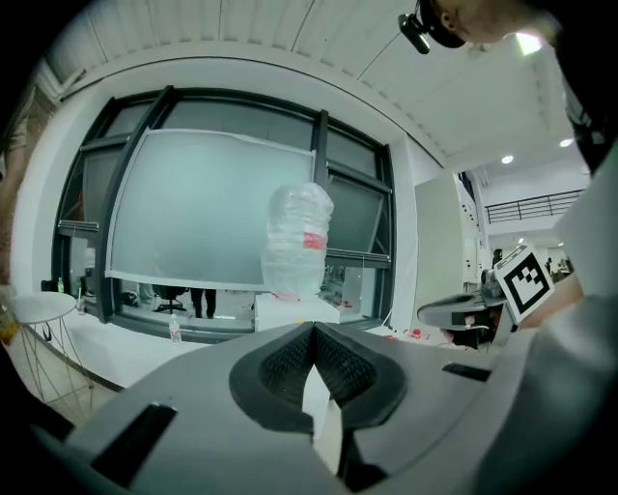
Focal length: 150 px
Prompt: Say the depth of the point at x=238, y=130.
Response: Roughly 103.5 centimeters.

Prompt: If you measured straight from the point at x=227, y=181 to the point at x=249, y=188 with a ruler, what would you get?
Response: I get 18.1 centimeters.

Prompt: How do the point at x=263, y=206 and the point at x=342, y=159 compare, which is closer to the camera?
Response: The point at x=263, y=206 is closer.

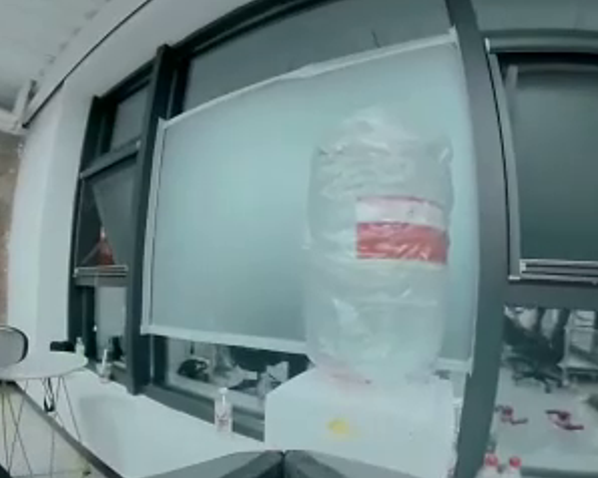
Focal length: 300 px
Prompt: Say the depth of the point at x=77, y=420.
Response: Roughly 128.3 centimeters.

Prompt: If you measured straight from the point at x=77, y=420 to the point at x=464, y=197 with a ruler, what would you get?
Response: I get 217.5 centimeters.

Prompt: How do the point at x=464, y=197 and the point at x=67, y=177 compare, which is closer to the camera?
Response: The point at x=464, y=197 is closer.

